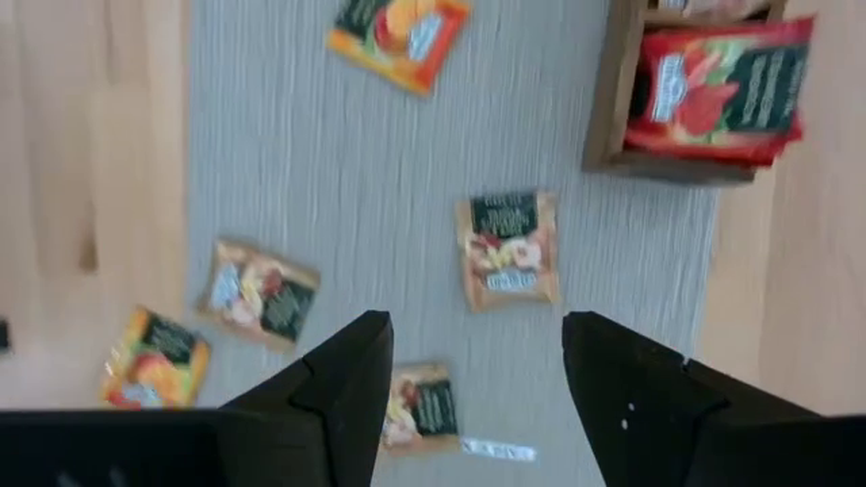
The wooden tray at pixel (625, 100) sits 24 cm from the camera.
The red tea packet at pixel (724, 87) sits 23 cm from the camera.
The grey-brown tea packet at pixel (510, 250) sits 30 cm from the camera.
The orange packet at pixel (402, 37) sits 29 cm from the camera.
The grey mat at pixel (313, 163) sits 31 cm from the camera.
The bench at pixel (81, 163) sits 32 cm from the camera.
